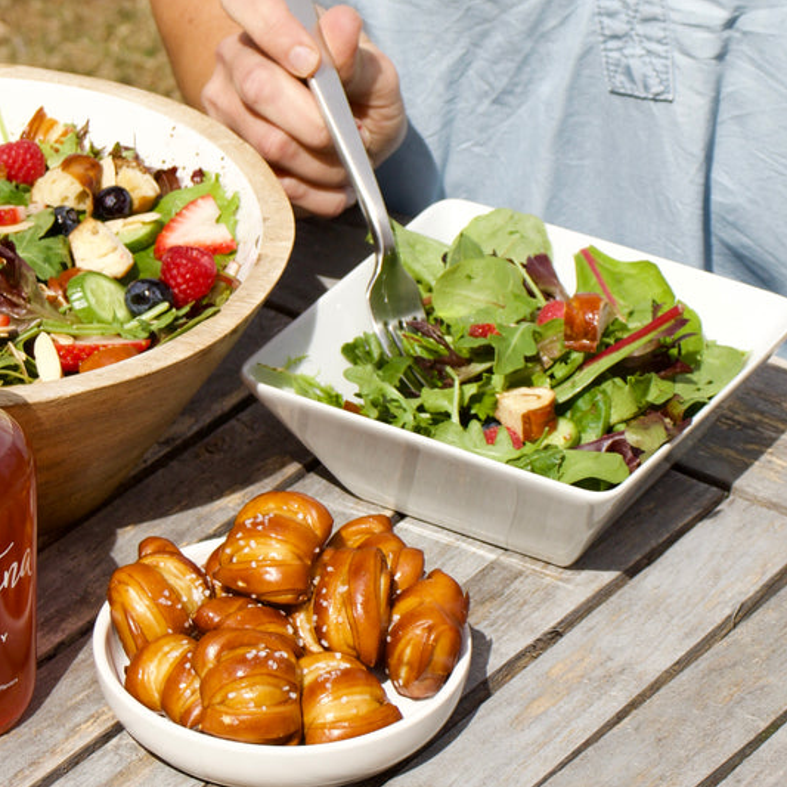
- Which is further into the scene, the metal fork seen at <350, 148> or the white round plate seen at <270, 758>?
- The metal fork.
